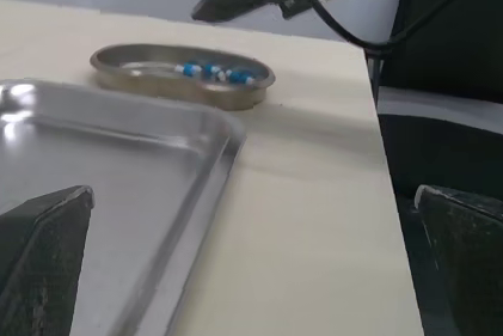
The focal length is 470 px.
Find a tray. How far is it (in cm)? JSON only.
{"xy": [115, 72], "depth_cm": 41.7}
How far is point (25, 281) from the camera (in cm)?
6.6
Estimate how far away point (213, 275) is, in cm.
23.0
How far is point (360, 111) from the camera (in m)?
0.445
